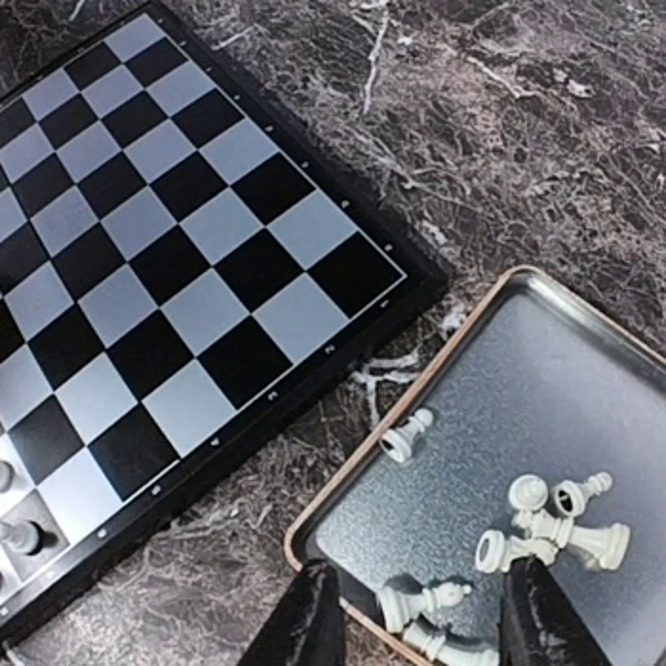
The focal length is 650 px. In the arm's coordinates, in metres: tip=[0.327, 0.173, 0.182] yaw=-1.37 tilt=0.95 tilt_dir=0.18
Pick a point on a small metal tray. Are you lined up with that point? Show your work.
Small metal tray: at (541, 389)
Where the gripper would land if lowered straight down: (408, 586)
Error right in the image ≈ 0.058 m
Error up in the image ≈ 0.085 m
Image right, in the arm's axes = (cos(yaw), sin(yaw)) = (cos(-1.37), sin(-1.37)) = (0.199, -0.980)
Image up, in the arm's axes = (-sin(yaw), cos(yaw)) = (0.980, 0.199)
Move = error right × image right + error up × image up = 0.058 × (0.199, -0.980) + 0.085 × (0.980, 0.199) = (0.095, -0.040) m
Target = tip + move = (0.327, 0.173) + (0.095, -0.040) = (0.422, 0.133) m
Distance to move = √(0.095² + (-0.040)²) = 0.103 m
Lined up (within 0.02 m)? 0.103 ≥ 0.02, so no
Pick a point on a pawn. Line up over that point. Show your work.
Pawn: at (472, 665)
Where the gripper would land if lowered straight down: (408, 586)
Error right in the image ≈ 0.024 m
Error up in the image ≈ -0.032 m
Image right, in the arm's axes = (cos(yaw), sin(yaw)) = (cos(-1.37), sin(-1.37)) = (0.199, -0.980)
Image up, in the arm's axes = (-sin(yaw), cos(yaw)) = (0.980, 0.199)
Move = error right × image right + error up × image up = 0.024 × (0.199, -0.980) + (-0.032) × (0.980, 0.199) = (-0.027, -0.030) m
Target = tip + move = (0.327, 0.173) + (-0.027, -0.030) = (0.300, 0.143) m
Distance to move = √((-0.027)² + (-0.030)²) = 0.040 m
Lined up to begin with (within 0.02 m)? 0.040 ≥ 0.02, so no
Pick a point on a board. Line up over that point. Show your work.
Board: at (160, 273)
Where the gripper would land if lowered straight down: (408, 586)
Error right in the image ≈ -0.119 m
Error up in the image ≈ 0.134 m
Image right, in the arm's axes = (cos(yaw), sin(yaw)) = (cos(-1.37), sin(-1.37)) = (0.199, -0.980)
Image up, in the arm's axes = (-sin(yaw), cos(yaw)) = (0.980, 0.199)
Move = error right × image right + error up × image up = -0.119 × (0.199, -0.980) + 0.134 × (0.980, 0.199) = (0.108, 0.143) m
Target = tip + move = (0.327, 0.173) + (0.108, 0.143) = (0.435, 0.316) m
Distance to move = √(0.108² + 0.143²) = 0.179 m
Lined up to begin with (within 0.02 m)? 0.179 ≥ 0.02, so no
